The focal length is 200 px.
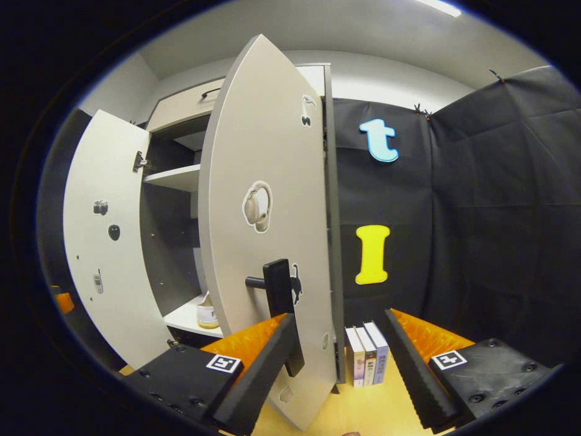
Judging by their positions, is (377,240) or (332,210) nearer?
(332,210)

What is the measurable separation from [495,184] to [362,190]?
628mm

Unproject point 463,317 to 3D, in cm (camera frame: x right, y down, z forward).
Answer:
(79.2, 55.4, 56.4)

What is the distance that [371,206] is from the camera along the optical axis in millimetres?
888

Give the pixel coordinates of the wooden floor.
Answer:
(363, 405)

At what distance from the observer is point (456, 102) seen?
593 millimetres

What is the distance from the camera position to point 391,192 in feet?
2.886

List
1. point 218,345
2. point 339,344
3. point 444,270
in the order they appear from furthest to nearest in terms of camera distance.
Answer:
point 444,270 > point 339,344 > point 218,345

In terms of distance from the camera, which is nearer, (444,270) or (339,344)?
(339,344)

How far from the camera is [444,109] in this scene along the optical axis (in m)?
0.709

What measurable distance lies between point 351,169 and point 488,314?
101.1 cm

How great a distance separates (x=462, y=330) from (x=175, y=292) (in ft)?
4.065

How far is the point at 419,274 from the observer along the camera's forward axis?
34.10 inches

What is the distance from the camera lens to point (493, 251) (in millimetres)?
469

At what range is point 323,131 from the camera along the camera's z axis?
0.371m

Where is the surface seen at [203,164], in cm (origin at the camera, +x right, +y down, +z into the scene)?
(-6.8, -4.5, 13.7)

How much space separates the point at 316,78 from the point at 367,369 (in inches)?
37.26

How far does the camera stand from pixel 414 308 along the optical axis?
864 mm
